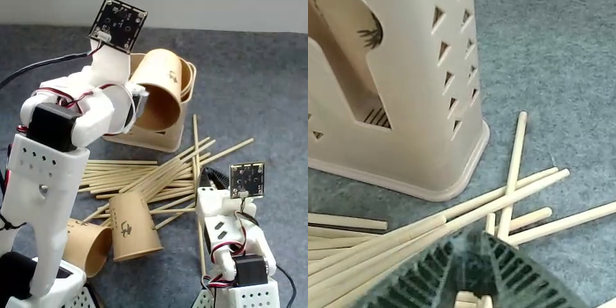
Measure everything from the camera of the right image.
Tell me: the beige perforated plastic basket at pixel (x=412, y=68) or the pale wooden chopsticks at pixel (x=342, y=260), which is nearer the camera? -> The beige perforated plastic basket
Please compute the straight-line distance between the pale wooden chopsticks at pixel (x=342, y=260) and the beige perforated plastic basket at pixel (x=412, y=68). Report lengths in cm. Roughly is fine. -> 10 centimeters
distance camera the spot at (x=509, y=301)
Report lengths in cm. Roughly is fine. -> 9 centimeters
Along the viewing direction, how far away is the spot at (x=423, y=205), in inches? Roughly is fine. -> 9 inches
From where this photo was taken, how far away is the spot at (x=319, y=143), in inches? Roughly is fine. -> 9 inches
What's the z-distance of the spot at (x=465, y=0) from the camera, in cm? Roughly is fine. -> 18 centimeters
